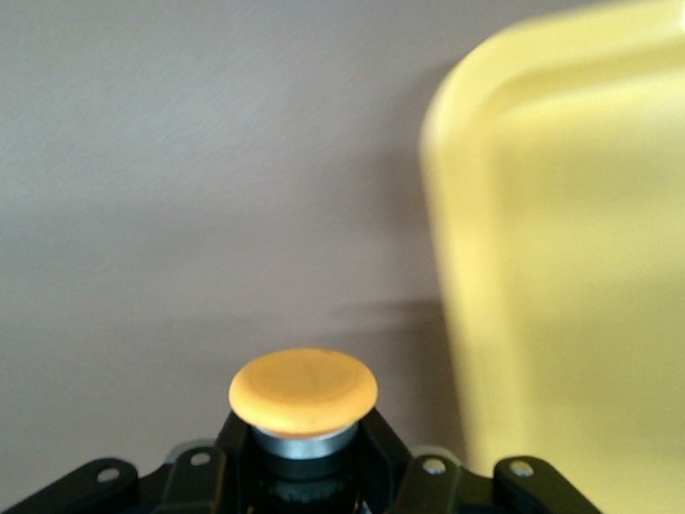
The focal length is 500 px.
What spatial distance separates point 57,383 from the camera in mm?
248

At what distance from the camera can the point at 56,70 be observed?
0.691 ft

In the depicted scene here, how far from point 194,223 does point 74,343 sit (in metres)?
0.089

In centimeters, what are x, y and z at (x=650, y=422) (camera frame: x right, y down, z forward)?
(12.9, 6.9, 20.9)

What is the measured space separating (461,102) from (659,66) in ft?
0.254

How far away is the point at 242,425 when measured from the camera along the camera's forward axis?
0.135 m

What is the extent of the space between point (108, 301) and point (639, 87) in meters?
0.239

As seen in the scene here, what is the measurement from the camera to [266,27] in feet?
0.638

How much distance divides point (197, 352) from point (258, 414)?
11.9 cm

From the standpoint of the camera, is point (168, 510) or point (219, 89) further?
point (219, 89)

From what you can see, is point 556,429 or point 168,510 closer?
point 168,510

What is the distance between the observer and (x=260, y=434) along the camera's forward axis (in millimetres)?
126

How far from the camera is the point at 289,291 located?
8.65 inches

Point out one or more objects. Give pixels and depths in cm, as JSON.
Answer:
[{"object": "yellow tray", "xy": [601, 290], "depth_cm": 19.9}, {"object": "orange cap", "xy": [303, 392], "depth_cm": 12.7}]

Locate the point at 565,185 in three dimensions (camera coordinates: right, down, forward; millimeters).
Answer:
(86, -28, 192)

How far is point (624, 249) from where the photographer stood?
19.4 centimetres

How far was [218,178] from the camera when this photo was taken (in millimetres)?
212

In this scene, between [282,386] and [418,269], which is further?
[418,269]
